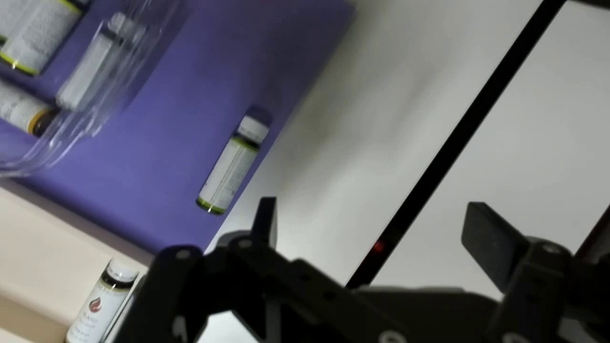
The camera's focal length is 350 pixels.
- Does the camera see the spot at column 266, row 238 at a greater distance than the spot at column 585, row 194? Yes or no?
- no
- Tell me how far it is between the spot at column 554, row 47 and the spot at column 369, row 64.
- 16.1cm
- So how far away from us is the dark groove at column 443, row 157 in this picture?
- 30.1cm
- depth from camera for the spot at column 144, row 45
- 25.4cm
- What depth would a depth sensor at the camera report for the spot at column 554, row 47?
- 29.7cm
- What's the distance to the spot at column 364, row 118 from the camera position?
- 29.0cm
